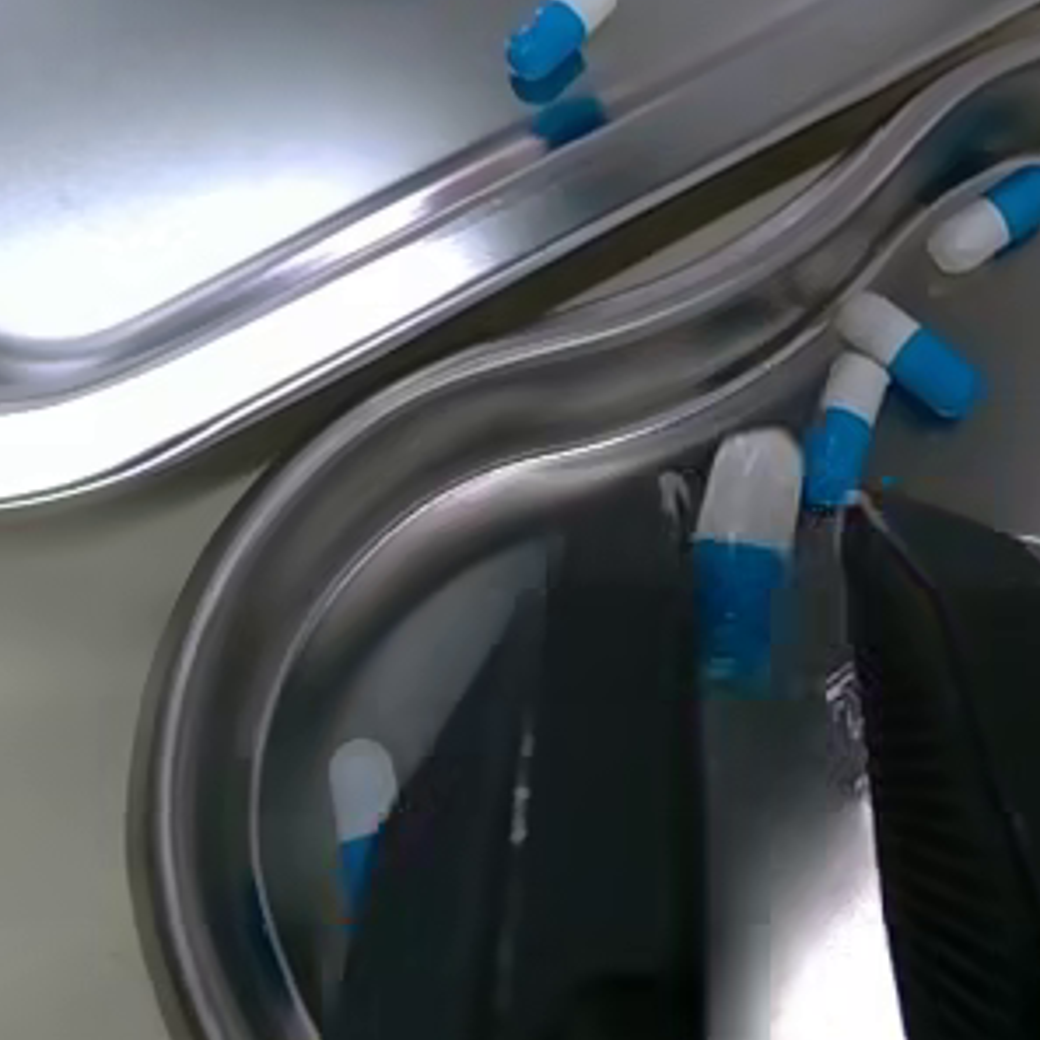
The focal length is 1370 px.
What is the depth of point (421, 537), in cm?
16.4
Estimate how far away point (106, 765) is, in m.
0.156
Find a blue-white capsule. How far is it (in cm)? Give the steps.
Position in the image: (880, 330)
Edge pixels: (848, 302), (972, 405)
Size in pixels = sqrt((972 - 848)^2 + (405 - 302)^2) = 161 px
Real size ≈ 2.0 cm
Depth = focal length * real size / size in pixels = 1370 * 2.0 / 161 = 17.0 cm
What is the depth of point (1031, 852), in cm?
6.3
